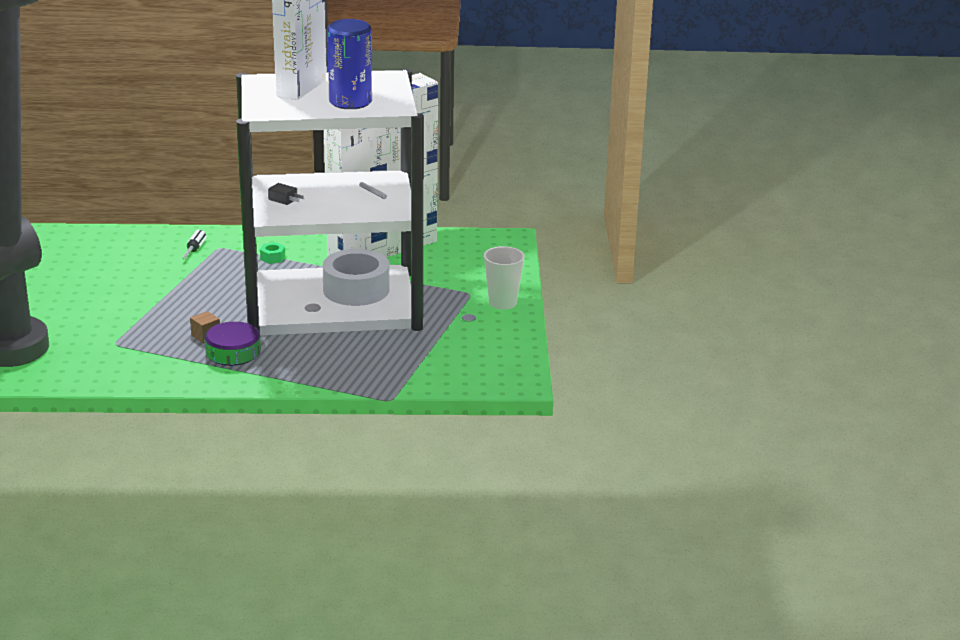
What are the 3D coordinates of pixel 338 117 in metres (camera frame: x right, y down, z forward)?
(-0.210, -0.301, 2.498)

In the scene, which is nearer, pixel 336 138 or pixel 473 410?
pixel 473 410

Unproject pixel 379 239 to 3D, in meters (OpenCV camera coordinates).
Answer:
(-0.172, -0.138, 2.874)

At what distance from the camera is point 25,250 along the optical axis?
98.71 inches

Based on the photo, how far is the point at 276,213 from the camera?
2607 millimetres

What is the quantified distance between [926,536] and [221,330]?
151.9cm

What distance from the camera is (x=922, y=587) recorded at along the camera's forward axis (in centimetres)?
316.9

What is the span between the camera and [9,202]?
2.442 meters

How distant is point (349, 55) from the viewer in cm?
247.9

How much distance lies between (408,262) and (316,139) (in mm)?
1588

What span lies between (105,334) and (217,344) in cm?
21.3

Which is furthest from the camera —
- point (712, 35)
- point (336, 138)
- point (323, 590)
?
point (712, 35)

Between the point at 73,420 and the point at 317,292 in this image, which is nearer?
the point at 317,292

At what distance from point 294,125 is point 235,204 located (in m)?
1.707

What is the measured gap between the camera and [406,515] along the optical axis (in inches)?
131.37

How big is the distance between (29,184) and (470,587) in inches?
66.55

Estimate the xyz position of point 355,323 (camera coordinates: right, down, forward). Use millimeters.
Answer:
(-198, 6, 2670)

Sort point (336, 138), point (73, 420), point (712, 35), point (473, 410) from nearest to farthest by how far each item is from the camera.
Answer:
point (473, 410), point (336, 138), point (73, 420), point (712, 35)

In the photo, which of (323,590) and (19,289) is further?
(323,590)

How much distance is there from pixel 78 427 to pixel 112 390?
3.712 feet

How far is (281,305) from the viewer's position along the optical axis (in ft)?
8.885

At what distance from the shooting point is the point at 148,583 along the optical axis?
3.134 m

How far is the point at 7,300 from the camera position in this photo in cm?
253.0
